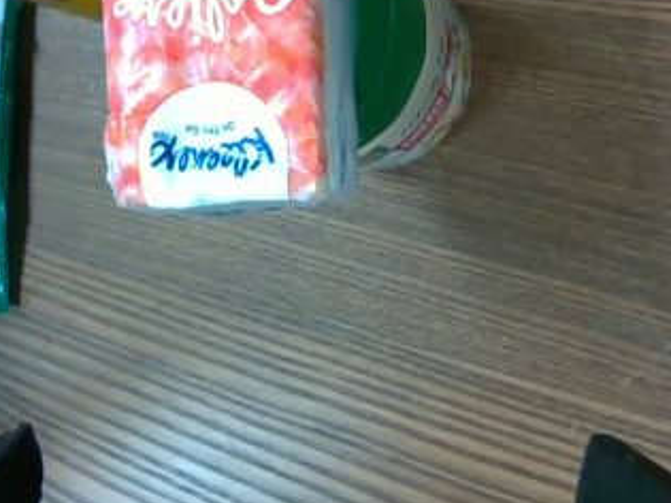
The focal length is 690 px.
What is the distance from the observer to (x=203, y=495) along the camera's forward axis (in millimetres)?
286

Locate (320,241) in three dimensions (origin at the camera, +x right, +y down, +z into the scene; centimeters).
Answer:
(-0.6, -0.4, 25.6)

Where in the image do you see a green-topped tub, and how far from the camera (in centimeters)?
(405, 35), 16.1 centimeters

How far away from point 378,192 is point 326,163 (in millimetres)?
110

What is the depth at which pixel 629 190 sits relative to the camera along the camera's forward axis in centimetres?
21.3

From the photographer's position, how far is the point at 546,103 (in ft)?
0.722

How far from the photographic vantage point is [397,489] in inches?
9.94

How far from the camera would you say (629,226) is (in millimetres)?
214

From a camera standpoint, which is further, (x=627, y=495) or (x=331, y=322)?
(x=331, y=322)

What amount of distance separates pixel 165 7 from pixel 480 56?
119 mm

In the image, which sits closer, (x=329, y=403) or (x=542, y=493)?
(x=542, y=493)

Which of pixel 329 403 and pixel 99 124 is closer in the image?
pixel 329 403

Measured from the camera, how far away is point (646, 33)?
0.679 feet

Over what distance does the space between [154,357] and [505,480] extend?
5.79 inches

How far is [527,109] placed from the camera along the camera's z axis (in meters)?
0.223

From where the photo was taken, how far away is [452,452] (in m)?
0.243

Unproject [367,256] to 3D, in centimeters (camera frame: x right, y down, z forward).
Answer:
(1.1, 0.2, 24.9)

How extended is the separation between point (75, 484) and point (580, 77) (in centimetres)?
27.1
